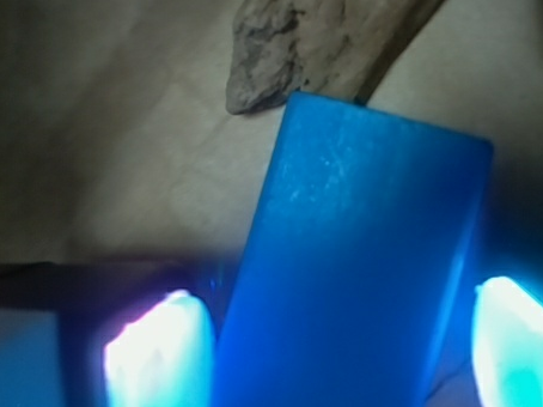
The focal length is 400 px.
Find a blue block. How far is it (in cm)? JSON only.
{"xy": [346, 287], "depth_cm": 5.3}
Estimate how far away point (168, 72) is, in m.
0.071
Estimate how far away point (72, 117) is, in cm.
6.9
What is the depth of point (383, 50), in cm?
6.2
